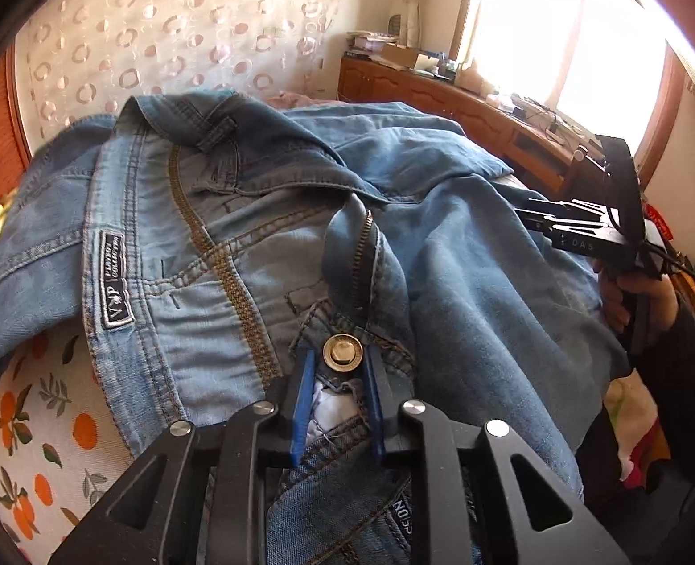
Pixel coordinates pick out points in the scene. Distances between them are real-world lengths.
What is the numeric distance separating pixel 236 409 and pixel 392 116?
364mm

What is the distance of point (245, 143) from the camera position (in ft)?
0.65

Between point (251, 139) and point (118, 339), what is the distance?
0.18 m

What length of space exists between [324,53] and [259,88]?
0.56 m

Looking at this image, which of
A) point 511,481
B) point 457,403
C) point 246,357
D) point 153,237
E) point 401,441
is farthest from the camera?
point 153,237

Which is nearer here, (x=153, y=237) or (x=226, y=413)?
(x=226, y=413)

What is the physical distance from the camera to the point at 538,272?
7.06 inches

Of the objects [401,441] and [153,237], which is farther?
[153,237]

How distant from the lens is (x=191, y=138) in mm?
194

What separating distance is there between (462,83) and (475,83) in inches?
3.48

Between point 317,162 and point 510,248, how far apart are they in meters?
0.16

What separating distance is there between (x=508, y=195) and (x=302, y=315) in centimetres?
26.7

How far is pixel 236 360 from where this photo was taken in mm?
118

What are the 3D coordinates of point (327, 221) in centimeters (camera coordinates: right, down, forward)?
(-1.3, -3.9, 17.5)

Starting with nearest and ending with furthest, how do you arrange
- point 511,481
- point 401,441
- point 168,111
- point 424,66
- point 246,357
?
point 511,481
point 401,441
point 246,357
point 168,111
point 424,66

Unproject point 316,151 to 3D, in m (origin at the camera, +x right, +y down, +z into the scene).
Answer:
(-0.022, -0.096, 0.184)

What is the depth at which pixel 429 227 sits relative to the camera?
0.597 ft

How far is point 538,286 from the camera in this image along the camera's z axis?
174 millimetres

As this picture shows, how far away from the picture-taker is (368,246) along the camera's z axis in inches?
5.05

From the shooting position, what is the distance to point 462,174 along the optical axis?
22.1 centimetres

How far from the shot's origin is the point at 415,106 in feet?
4.50

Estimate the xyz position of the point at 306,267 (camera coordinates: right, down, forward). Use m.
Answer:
(-0.023, -0.008, 0.153)

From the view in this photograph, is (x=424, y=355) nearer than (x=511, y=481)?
No
